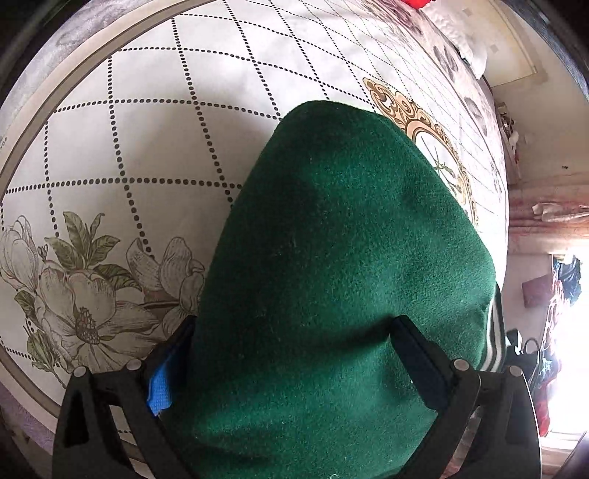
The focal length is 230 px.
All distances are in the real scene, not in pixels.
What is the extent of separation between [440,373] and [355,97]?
264 mm

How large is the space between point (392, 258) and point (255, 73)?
19.2cm

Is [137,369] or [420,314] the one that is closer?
[137,369]

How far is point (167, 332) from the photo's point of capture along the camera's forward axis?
128mm

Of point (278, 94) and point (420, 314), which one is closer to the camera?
point (420, 314)

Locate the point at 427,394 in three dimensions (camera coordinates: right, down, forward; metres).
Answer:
(0.053, 0.059, 0.067)

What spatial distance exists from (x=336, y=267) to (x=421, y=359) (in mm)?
55

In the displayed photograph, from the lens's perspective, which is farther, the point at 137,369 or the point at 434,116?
the point at 434,116

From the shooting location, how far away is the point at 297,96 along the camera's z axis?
175mm

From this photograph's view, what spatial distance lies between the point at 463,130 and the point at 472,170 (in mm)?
103

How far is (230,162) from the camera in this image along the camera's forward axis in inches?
5.91

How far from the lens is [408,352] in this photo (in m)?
0.087

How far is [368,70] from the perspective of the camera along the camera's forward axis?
0.716 ft

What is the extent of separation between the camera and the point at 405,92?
25.5 centimetres

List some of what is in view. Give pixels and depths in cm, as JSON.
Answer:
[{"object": "green garment", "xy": [342, 258], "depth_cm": 9.0}, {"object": "patterned bed cover", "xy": [155, 140], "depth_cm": 12.2}]

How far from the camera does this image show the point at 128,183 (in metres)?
0.115

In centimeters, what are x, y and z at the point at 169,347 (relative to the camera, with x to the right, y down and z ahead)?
(-5.4, 4.1, 7.8)

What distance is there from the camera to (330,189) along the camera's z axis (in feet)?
0.295
